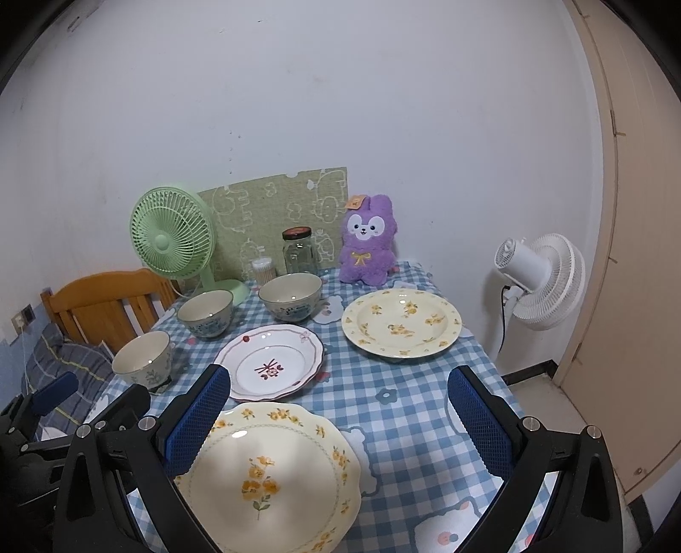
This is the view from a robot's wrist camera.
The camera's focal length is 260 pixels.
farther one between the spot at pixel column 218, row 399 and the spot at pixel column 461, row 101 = spot at pixel column 461, row 101
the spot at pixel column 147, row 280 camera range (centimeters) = 67.5
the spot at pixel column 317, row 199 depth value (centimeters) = 64.8
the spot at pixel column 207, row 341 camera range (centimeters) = 48.3
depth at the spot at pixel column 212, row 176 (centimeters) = 59.5
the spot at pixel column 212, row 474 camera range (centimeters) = 22.2
